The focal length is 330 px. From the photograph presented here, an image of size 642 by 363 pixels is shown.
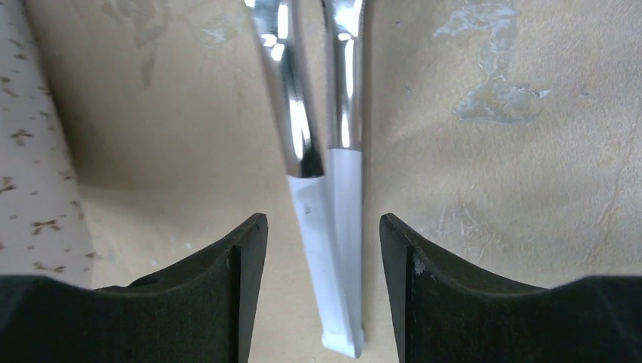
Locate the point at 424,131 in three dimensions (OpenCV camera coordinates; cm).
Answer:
(4.9, -2.7, 16.6)

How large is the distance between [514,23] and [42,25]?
1.276 ft

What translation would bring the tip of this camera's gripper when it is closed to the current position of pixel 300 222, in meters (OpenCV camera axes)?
(-0.015, 0.007, 0.057)

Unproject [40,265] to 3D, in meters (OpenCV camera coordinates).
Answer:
(-0.198, 0.055, 0.223)

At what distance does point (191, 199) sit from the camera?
0.276 meters

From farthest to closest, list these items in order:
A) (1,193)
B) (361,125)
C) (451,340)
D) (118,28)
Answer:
(118,28) > (1,193) > (361,125) > (451,340)

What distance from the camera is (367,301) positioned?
0.714ft

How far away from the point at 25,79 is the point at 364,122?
0.957 feet

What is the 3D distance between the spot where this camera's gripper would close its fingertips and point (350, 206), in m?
0.043

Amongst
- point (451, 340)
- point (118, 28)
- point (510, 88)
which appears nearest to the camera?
point (451, 340)

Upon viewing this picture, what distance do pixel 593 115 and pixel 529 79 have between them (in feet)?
0.094

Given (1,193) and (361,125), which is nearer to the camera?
(361,125)

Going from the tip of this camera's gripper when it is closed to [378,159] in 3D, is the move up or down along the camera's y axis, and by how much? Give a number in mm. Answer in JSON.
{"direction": "up", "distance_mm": 31}

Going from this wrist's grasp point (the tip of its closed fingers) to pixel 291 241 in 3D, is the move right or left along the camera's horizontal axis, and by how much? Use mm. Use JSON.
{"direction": "left", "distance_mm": 24}

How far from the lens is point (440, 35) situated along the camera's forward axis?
5.86 inches

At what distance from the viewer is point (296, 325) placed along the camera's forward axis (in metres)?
0.261

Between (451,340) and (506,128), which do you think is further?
(506,128)

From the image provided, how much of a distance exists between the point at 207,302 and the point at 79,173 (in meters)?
0.377

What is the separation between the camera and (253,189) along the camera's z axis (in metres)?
0.236

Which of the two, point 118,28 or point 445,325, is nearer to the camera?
point 445,325

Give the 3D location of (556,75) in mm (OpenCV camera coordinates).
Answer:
(95, -46, 133)

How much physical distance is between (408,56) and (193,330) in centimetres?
14.6

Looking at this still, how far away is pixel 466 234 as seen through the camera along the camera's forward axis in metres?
0.172

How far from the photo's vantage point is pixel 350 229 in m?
0.194

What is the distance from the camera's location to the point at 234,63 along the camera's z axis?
0.689 feet

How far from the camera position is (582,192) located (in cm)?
14.1

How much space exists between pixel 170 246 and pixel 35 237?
10.6 cm
